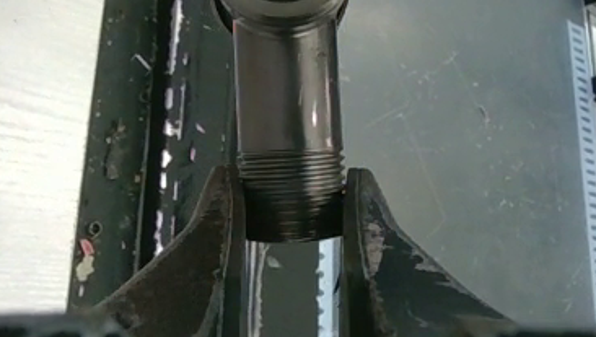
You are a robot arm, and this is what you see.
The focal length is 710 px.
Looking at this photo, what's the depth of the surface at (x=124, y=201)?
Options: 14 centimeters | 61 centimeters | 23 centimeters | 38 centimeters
38 centimeters
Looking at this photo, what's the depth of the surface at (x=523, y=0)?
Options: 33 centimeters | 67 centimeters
67 centimeters
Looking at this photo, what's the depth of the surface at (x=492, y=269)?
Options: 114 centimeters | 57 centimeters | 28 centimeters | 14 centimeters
57 centimeters
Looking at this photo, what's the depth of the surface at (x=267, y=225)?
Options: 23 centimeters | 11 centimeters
11 centimeters
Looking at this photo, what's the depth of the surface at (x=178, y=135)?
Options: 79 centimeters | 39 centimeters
39 centimeters
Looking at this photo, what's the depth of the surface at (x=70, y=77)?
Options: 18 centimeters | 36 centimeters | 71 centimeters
36 centimeters
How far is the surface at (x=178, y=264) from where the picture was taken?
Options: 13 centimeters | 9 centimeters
9 centimeters
